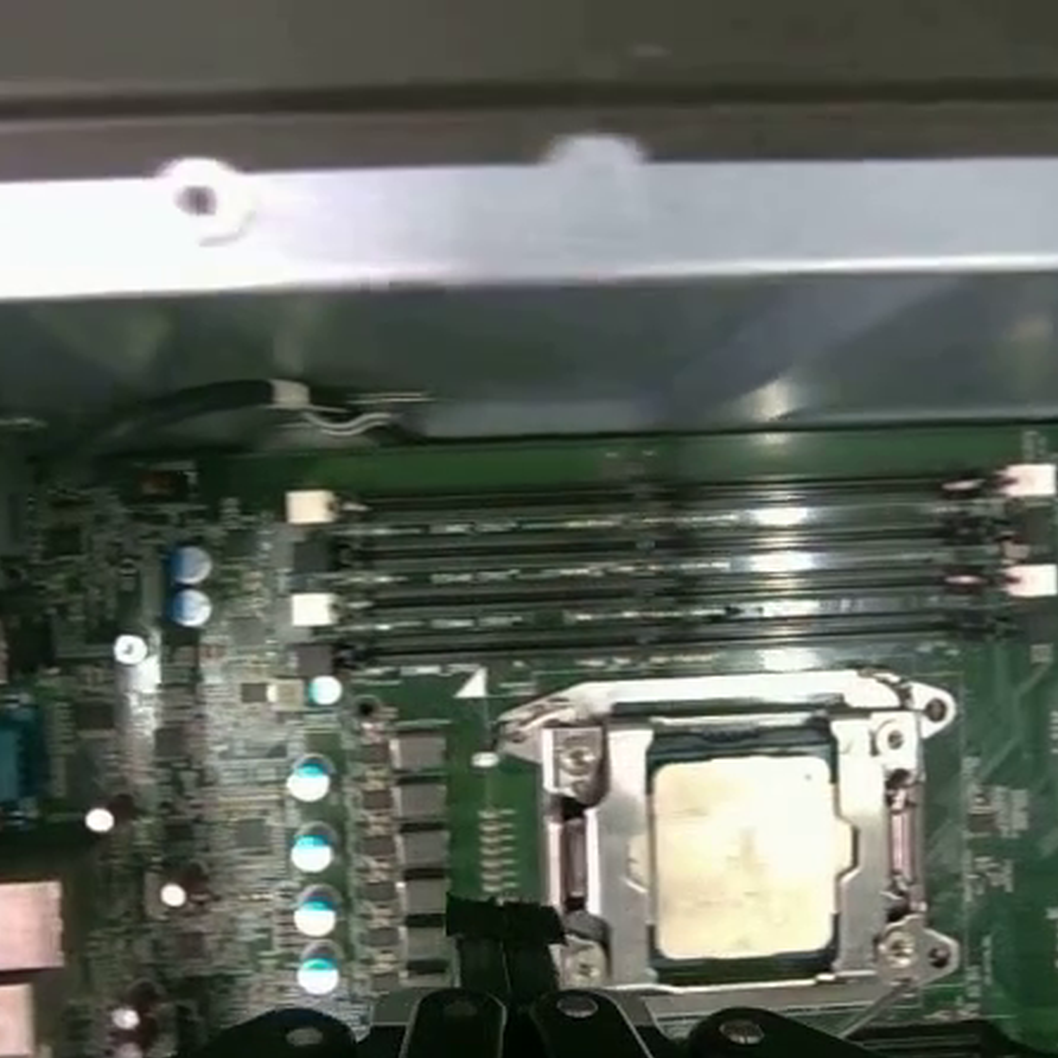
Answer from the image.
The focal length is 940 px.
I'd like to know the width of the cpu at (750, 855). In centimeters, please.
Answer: It measures about 4.5 centimeters.
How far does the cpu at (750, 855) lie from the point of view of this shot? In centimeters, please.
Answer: Its depth is about 20.4 centimeters.
